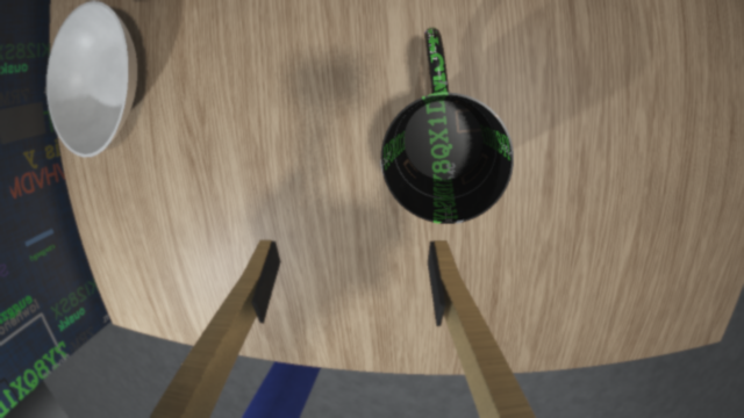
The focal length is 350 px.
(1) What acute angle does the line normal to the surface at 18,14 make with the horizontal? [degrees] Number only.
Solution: 0
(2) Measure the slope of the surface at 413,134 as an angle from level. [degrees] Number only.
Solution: 0
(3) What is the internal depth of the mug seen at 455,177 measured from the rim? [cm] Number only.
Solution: 8.1
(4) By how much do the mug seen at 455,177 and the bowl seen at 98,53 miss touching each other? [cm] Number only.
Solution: 23.4
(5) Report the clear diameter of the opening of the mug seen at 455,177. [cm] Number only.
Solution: 7.0
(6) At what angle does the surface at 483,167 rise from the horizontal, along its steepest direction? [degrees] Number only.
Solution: 85
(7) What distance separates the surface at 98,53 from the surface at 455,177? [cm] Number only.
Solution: 39.7
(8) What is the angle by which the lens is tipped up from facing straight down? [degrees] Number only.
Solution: 21
